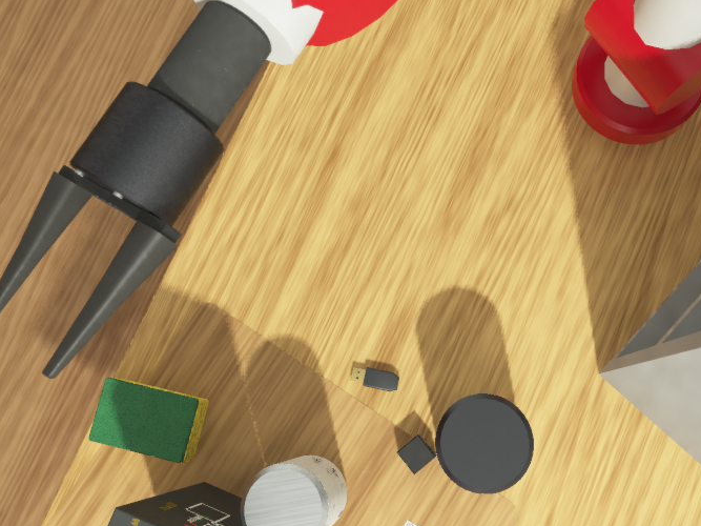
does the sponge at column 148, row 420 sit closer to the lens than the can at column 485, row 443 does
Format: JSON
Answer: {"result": false}
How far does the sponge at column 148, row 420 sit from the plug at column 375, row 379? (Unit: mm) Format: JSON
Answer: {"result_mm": 201}
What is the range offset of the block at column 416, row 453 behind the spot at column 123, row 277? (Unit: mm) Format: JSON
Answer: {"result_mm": 289}
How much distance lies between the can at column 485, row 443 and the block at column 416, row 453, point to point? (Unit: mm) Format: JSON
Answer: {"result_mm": 102}
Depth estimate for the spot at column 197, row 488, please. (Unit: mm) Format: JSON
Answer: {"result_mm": 679}
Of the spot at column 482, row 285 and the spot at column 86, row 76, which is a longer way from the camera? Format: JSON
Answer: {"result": "spot at column 86, row 76"}
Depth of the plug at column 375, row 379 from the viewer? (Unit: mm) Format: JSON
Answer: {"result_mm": 709}
